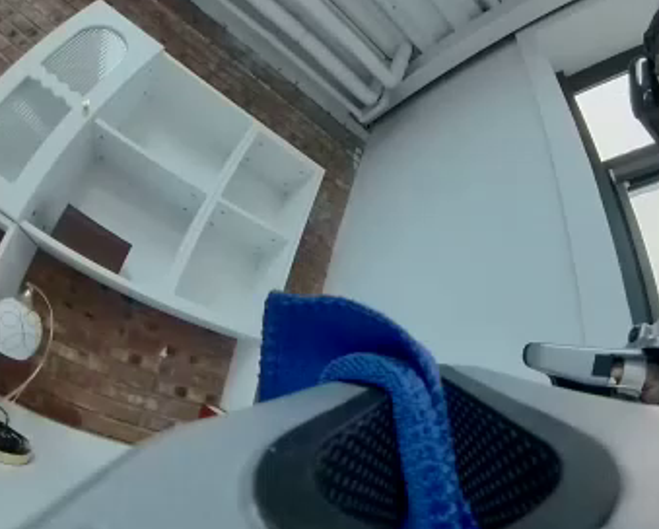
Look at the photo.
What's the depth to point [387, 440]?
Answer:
The z-distance from the camera to point [387, 440] is 9.0 cm.
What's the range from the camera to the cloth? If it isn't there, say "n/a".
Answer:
The distance from the camera to the cloth is 8.3 cm.
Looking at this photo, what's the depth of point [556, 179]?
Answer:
The distance between the lens and point [556, 179] is 61.2 cm.
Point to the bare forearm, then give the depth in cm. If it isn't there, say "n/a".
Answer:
n/a
